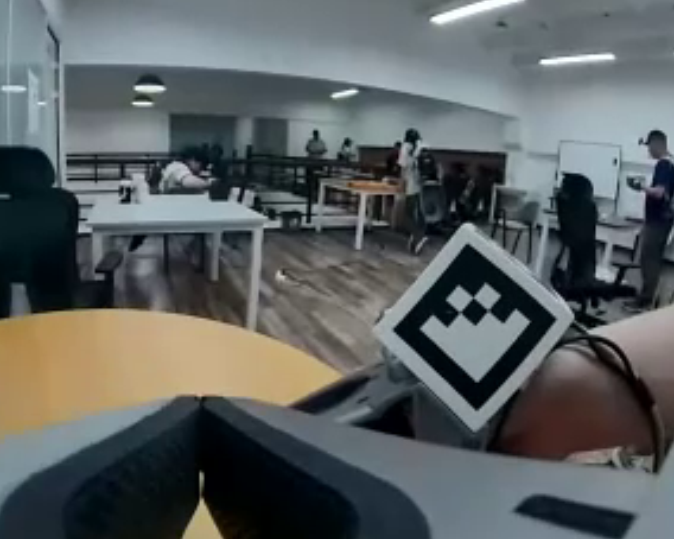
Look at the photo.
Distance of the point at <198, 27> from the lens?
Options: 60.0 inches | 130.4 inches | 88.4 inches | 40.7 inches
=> 130.4 inches
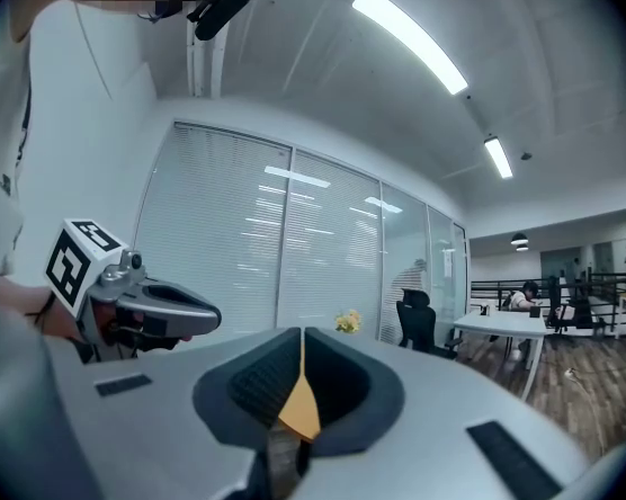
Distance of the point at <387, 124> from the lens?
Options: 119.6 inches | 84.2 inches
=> 84.2 inches
